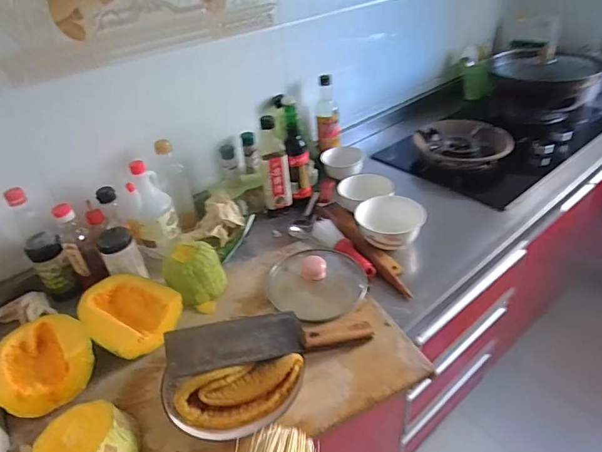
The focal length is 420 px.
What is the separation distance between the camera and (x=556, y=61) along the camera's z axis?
1.202 metres

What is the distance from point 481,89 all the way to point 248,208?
89.6 cm

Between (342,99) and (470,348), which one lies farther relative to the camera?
(342,99)

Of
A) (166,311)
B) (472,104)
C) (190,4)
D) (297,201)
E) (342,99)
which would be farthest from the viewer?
(472,104)

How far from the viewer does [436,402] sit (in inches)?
42.63

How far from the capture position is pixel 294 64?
105.3 cm

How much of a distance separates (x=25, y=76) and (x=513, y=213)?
99.2cm

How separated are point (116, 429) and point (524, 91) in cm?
133.9

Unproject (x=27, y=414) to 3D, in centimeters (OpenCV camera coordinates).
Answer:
(-38.1, 26.3, 58.0)

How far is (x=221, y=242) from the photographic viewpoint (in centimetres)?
88.6

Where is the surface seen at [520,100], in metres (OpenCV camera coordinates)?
(0.673, -0.384, 1.273)

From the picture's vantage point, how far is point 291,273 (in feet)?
2.611

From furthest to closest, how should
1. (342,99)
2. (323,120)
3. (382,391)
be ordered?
1. (342,99)
2. (323,120)
3. (382,391)

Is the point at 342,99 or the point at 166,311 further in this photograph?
the point at 342,99

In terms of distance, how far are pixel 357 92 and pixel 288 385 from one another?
0.978 meters

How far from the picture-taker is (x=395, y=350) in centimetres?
65.6

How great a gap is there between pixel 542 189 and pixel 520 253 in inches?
6.02

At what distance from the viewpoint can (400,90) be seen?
1386 mm

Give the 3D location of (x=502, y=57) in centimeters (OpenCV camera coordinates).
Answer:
(63.4, -53.1, 131.1)

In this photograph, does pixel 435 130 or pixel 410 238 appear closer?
pixel 410 238

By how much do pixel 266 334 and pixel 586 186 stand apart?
0.968 m

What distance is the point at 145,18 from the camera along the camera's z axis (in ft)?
2.652

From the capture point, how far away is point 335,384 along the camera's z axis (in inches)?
24.06
